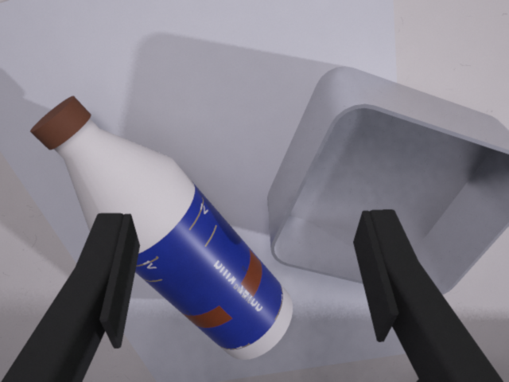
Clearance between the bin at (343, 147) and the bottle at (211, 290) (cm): 2.2
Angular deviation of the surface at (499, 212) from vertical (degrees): 0
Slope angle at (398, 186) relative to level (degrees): 0
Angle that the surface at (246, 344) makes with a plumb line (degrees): 86
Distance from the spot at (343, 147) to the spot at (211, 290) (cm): 12.6
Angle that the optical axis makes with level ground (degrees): 54
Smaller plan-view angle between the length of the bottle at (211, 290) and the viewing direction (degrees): 31
